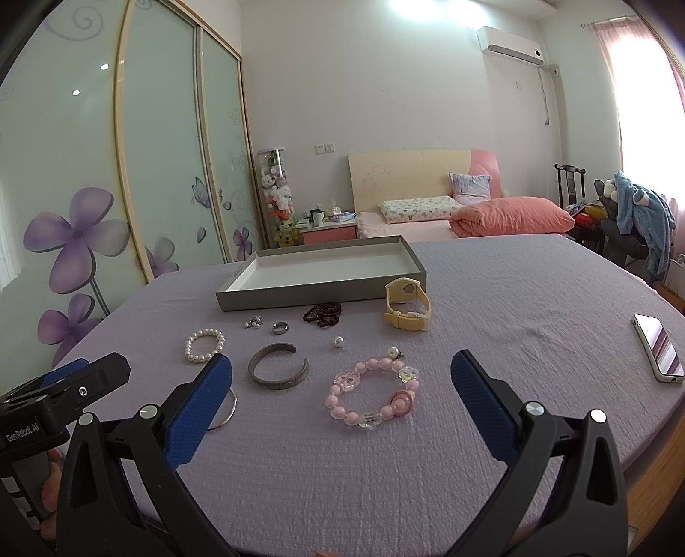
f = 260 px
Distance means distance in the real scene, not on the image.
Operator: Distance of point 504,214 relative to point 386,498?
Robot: 1.434 m
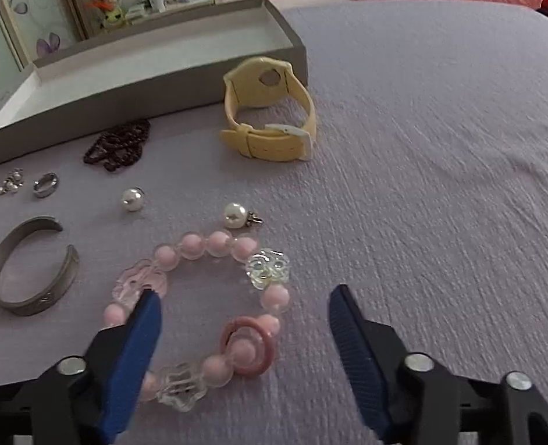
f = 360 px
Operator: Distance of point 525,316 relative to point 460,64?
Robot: 0.245 m
